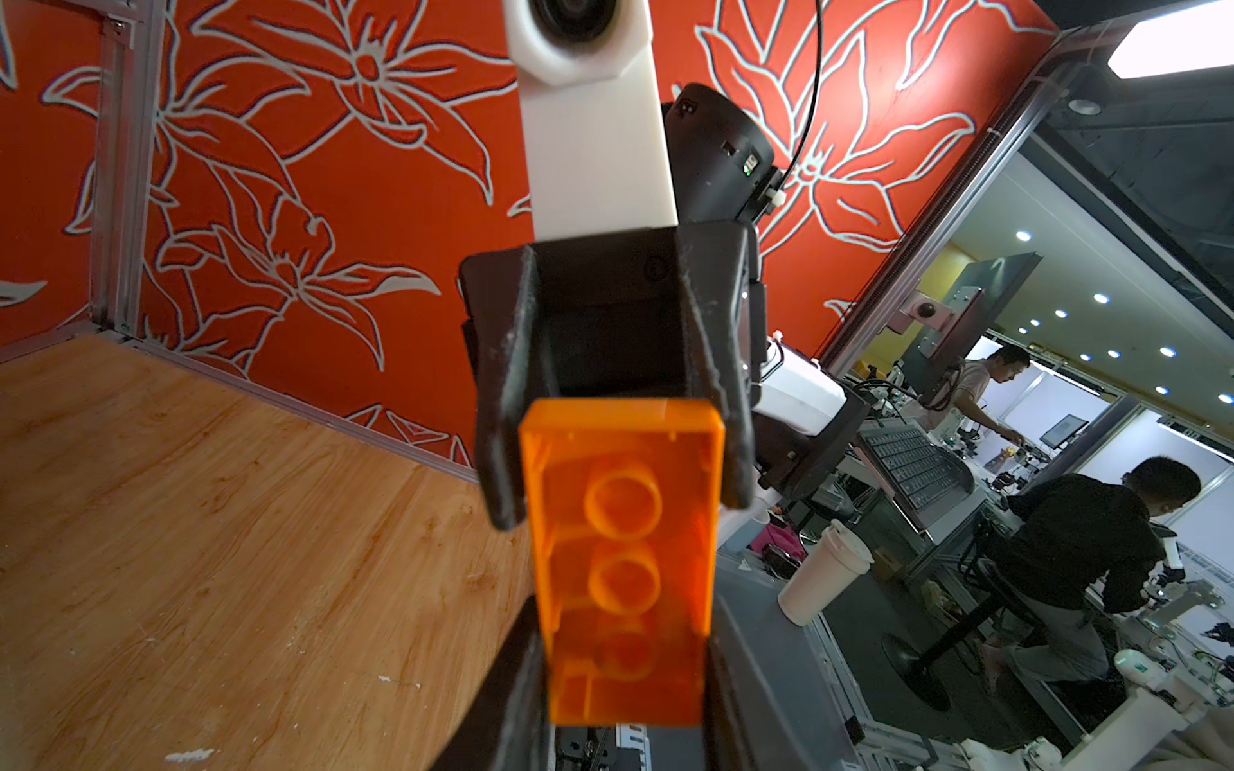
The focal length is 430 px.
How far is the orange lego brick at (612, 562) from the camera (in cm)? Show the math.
Physical span ≈ 3.3 cm
Endpoints: (535, 562), (715, 562)
Span in the image = 715 - 535 = 180 px
Distance = focal length × physical span / span in the image = 430 × 3.3 / 180 = 7.9 cm
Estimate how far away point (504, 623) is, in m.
0.54
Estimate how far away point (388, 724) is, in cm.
41.0
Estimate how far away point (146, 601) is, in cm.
39.6
